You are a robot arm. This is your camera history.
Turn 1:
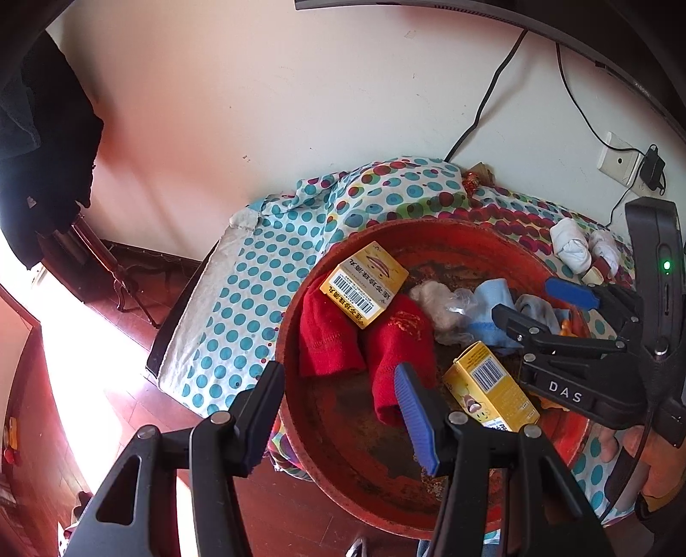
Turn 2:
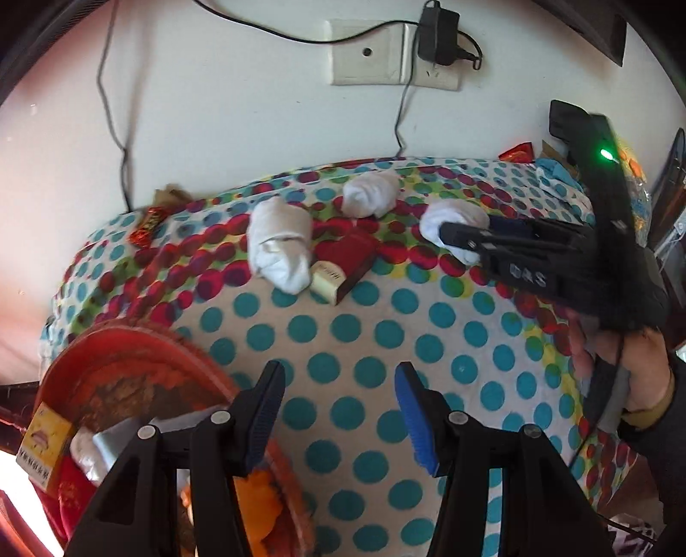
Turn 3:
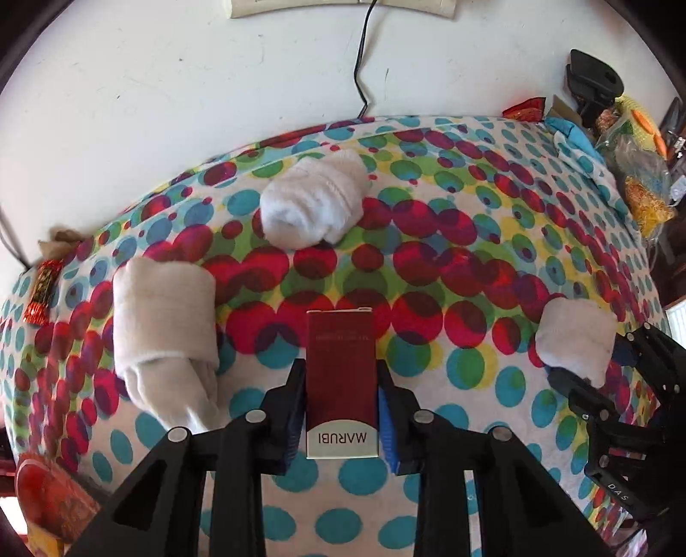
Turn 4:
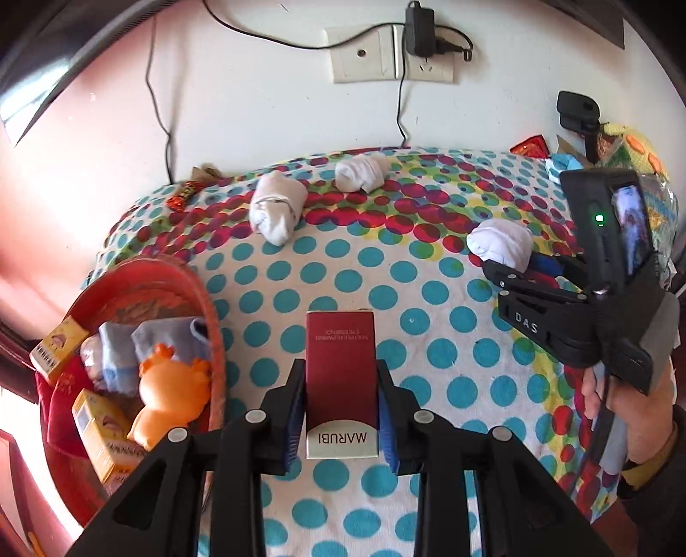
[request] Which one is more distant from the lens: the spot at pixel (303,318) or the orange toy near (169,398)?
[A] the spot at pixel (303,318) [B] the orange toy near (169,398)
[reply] A
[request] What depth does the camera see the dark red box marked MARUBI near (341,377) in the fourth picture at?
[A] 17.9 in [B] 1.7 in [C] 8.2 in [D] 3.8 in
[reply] D
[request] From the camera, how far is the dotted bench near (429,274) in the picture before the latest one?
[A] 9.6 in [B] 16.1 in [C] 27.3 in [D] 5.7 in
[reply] D
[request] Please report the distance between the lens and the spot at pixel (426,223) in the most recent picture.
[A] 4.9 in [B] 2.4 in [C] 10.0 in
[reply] C
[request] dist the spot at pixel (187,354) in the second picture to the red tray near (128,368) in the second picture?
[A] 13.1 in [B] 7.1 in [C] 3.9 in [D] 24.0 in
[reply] C
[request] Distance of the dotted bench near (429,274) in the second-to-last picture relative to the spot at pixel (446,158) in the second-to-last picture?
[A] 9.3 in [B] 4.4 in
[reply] B
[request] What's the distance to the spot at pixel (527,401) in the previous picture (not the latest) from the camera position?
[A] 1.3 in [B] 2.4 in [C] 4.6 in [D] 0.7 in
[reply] C
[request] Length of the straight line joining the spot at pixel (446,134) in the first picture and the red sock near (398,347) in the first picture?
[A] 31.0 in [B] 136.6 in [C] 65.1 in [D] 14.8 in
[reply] D
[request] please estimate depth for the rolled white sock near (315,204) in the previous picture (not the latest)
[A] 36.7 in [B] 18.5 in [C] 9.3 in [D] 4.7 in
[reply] D
